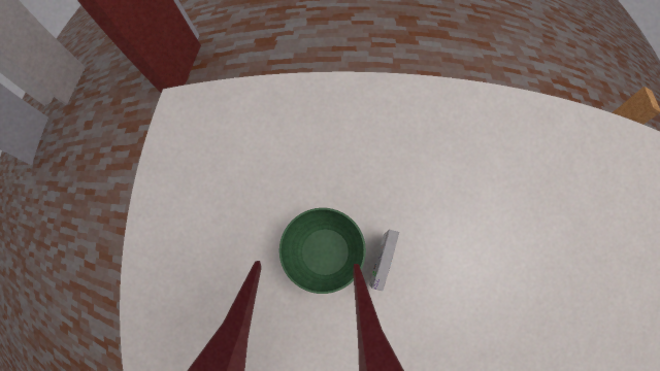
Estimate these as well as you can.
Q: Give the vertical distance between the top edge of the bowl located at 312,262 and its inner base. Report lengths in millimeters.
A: Around 39 mm
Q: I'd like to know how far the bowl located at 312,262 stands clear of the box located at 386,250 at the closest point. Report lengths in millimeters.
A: Around 16 mm
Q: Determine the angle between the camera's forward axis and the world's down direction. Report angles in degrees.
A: Around 18 deg
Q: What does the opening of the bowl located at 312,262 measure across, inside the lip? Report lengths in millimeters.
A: Around 90 mm
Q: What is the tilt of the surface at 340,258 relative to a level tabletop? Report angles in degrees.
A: Around 2 deg
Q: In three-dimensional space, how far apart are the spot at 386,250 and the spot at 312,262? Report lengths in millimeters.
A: Around 95 mm
